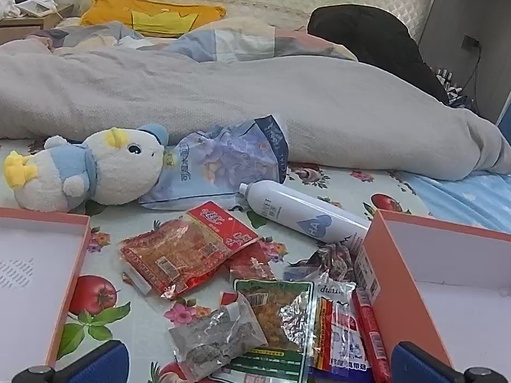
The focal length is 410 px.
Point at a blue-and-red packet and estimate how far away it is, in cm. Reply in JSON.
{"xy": [341, 339], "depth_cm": 46.9}
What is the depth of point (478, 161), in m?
1.020
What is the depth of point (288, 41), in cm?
108.3
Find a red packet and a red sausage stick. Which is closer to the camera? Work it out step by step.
Red packet: pixel (188, 249), depth ≈ 52.3 cm
Red sausage stick: pixel (373, 339), depth ≈ 46.9 cm
Compare the depths: 46.9 < 52.3
Answer: red sausage stick
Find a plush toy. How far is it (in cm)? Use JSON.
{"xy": [87, 170], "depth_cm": 52.9}
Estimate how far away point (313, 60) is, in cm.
103.1
